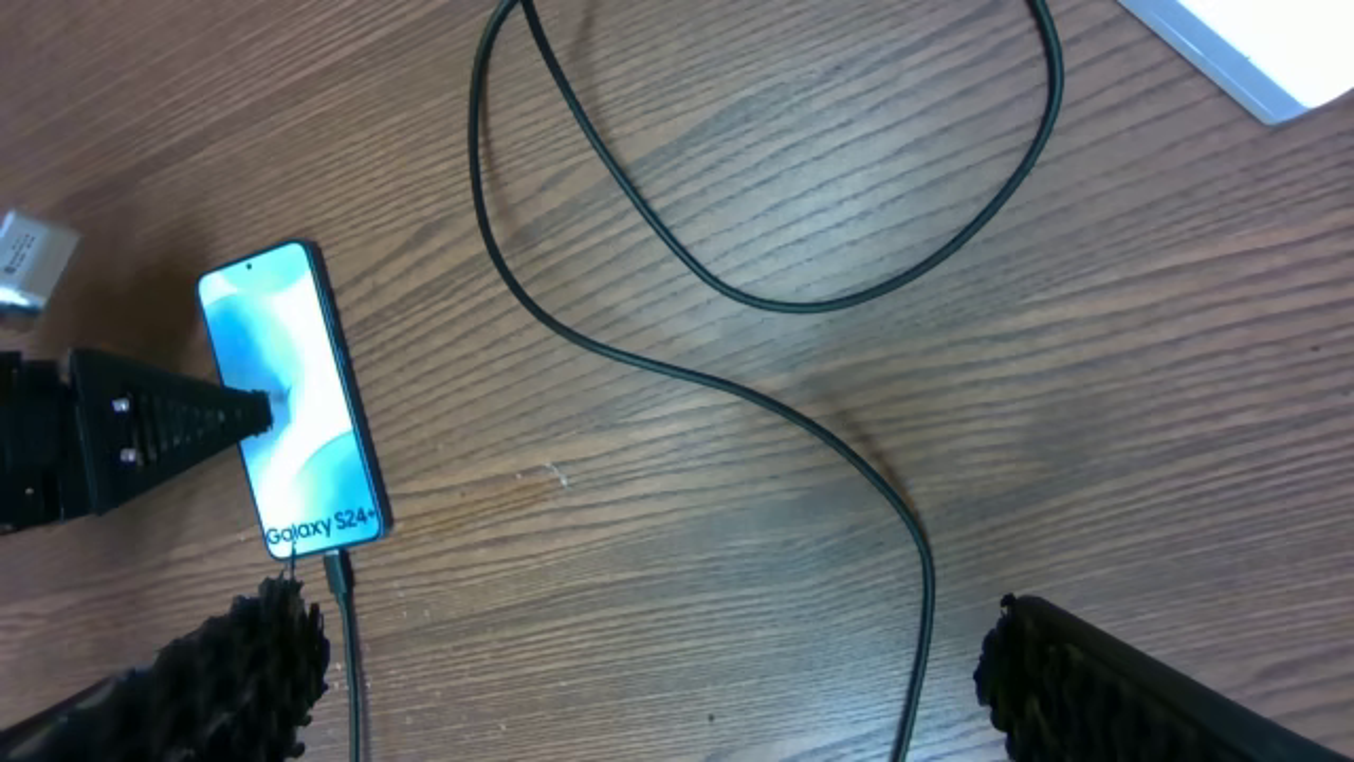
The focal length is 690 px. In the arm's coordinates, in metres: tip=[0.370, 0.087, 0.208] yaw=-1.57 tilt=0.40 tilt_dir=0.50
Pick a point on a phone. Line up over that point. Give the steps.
Phone: pixel (265, 295)
Where the gripper would land: (769, 419)
Gap right in the picture ~ -0.257 m
Gap up in the picture ~ 0.056 m
Picture right, in the arm's axes = (cos(yaw), sin(yaw)) = (cos(-1.57), sin(-1.57)) = (0.001, -1.000)
Picture up, in the arm's axes = (-sin(yaw), cos(yaw)) = (1.000, 0.001)
Move = gap right * picture right + gap up * picture up = -0.257 * (0.001, -1.000) + 0.056 * (1.000, 0.001) = (0.056, 0.257) m
Goal = tip + move = (0.370, 0.087) + (0.056, 0.257) = (0.426, 0.344) m
Distance to move = sqrt(0.056**2 + 0.257**2) = 0.263 m
Lined up before the move (within 0.02 m)? 0.263 >= 0.02, so no
